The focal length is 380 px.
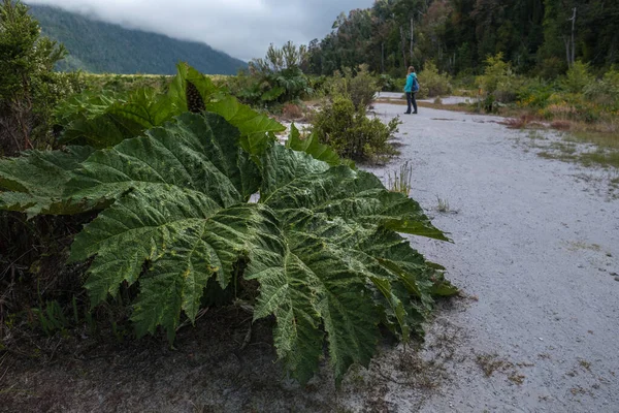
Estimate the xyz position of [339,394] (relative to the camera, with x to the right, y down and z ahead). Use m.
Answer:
(0.11, 0.68, 1.35)

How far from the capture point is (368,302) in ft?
3.84

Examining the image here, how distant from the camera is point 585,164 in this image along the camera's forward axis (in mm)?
5629

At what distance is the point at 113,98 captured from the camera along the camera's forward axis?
2.20m

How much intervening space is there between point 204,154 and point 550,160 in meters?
6.16

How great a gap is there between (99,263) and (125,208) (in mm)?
183

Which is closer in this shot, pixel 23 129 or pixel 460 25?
pixel 23 129

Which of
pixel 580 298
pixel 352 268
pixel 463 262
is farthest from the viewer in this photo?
pixel 463 262

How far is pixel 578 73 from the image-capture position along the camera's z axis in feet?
56.0

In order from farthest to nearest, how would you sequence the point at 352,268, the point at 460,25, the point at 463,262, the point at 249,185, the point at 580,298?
the point at 460,25 > the point at 463,262 > the point at 580,298 > the point at 249,185 > the point at 352,268

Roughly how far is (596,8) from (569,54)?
494cm

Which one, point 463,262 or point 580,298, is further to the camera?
point 463,262

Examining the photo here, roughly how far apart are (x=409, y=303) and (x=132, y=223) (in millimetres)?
1018

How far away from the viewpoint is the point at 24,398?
1244 millimetres

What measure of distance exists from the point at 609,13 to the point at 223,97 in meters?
43.7

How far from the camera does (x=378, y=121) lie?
5.66 m

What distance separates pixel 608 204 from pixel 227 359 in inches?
167

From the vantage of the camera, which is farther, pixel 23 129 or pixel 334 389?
pixel 23 129

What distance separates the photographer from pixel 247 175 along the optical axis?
1.53 metres

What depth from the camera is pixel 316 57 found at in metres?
77.4

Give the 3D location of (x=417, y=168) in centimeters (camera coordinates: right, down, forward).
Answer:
(152, -53, 530)

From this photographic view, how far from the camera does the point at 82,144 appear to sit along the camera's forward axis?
74.1 inches

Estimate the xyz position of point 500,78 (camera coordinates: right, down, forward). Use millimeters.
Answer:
(8636, -5749, 16953)
